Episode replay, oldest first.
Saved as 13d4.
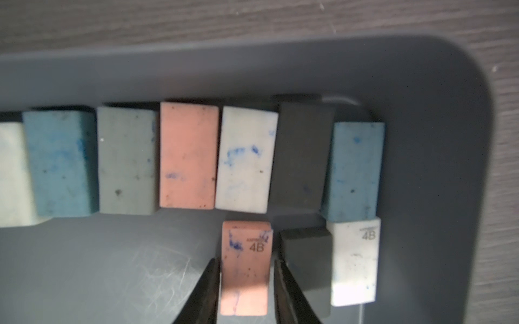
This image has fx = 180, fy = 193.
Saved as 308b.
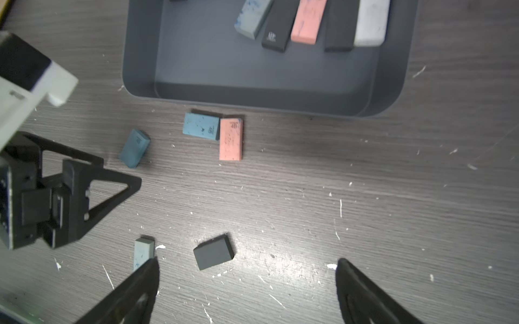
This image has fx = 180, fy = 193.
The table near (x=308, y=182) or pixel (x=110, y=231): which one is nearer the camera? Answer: the table near (x=308, y=182)
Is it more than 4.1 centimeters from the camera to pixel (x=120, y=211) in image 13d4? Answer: yes
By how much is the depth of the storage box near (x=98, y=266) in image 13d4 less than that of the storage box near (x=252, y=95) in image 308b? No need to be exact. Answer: 11 centimeters
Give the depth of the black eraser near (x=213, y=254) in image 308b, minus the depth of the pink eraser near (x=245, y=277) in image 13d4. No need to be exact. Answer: 13 centimeters
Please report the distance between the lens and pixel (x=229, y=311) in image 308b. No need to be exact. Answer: roughly 22 centimeters
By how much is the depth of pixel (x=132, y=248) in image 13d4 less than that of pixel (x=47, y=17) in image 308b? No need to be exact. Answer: 19 centimeters
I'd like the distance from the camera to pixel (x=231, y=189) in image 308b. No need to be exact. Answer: roughly 21 centimeters
